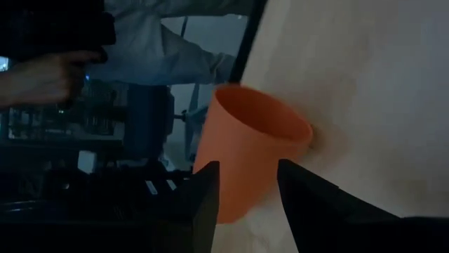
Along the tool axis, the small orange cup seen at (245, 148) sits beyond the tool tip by 5.7 cm.
